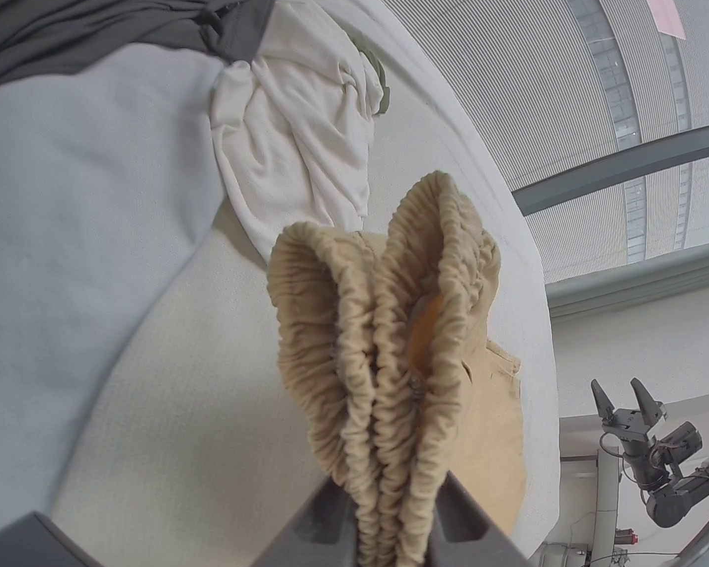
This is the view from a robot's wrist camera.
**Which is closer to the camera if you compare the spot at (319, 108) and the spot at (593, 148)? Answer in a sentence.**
Weighing the spot at (319, 108) against the spot at (593, 148) for camera distance, the nearer is the spot at (319, 108).

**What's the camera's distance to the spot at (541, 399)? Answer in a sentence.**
Relative to the camera, the spot at (541, 399) sits at a depth of 0.535 m.

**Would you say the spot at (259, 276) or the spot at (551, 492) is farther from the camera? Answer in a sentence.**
Out of the spot at (259, 276) and the spot at (551, 492), the one further from the camera is the spot at (551, 492).

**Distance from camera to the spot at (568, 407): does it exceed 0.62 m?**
yes

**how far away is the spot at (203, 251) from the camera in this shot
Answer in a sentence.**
The camera is separated from the spot at (203, 251) by 0.126 m.

